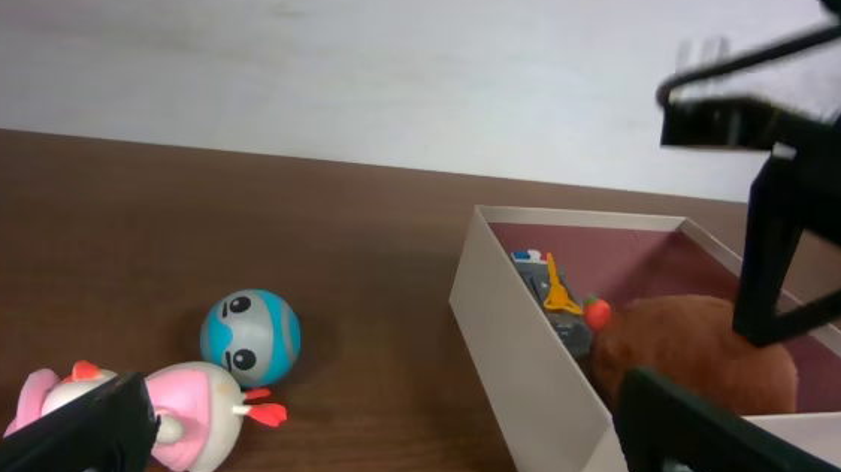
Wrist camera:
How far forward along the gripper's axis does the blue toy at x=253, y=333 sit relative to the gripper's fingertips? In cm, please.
14.5
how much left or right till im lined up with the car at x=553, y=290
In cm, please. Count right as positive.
11.7
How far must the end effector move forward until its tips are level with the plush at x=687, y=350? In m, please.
0.160
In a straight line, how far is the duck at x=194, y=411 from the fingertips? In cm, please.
17.4
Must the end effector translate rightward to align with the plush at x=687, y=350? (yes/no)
yes
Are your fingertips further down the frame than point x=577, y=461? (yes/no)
no
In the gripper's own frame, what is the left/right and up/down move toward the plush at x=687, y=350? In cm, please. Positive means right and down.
(18.3, 12.7)
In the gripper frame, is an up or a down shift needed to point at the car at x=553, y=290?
down
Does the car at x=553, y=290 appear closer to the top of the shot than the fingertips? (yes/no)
yes
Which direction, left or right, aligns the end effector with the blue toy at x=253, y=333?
left
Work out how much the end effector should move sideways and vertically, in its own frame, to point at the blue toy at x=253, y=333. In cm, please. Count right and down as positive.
(-7.6, 10.3)
